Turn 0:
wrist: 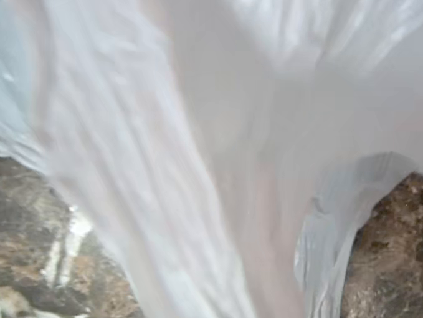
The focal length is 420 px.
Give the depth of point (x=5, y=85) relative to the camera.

0.156 meters.

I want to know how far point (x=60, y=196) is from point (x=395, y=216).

0.118 meters.

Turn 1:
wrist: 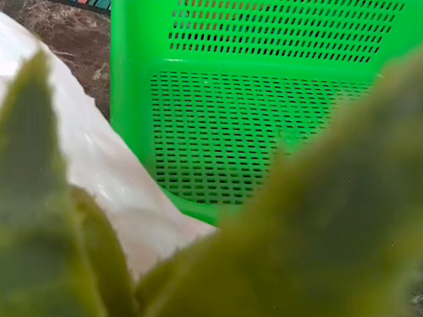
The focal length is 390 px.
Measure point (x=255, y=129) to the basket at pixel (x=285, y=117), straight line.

0.042 meters.

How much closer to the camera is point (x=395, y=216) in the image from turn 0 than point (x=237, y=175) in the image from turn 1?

0.251 meters.

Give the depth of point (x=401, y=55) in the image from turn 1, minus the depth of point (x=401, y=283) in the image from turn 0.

0.356 meters.

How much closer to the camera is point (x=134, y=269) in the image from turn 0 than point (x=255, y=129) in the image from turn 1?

0.273 meters.

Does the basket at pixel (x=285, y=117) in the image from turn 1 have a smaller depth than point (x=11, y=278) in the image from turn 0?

No.

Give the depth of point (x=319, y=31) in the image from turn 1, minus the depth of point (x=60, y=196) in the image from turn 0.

0.305 meters.

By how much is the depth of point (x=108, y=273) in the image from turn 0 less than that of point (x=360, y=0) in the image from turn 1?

0.285 meters.

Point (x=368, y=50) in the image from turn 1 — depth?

0.504 meters.

